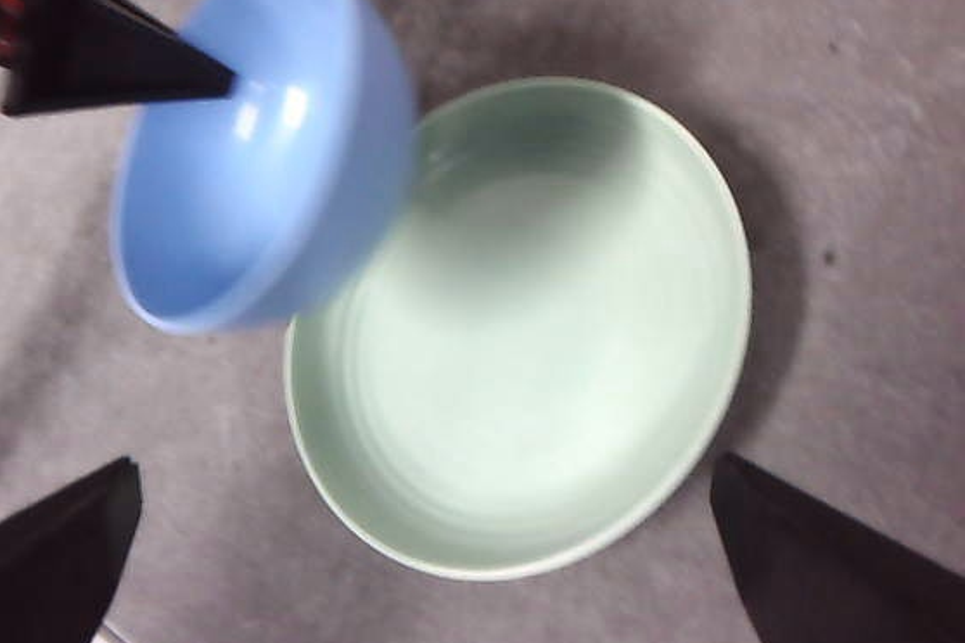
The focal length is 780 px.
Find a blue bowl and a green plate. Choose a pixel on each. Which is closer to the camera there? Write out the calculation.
Blue bowl: pixel (260, 192), depth ≈ 35.9 cm
Green plate: pixel (517, 382), depth ≈ 31.0 cm
Comparison: 31.0 < 35.9
Answer: green plate
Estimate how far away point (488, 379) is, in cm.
31.7
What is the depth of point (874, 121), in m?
0.270
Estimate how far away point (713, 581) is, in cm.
25.4
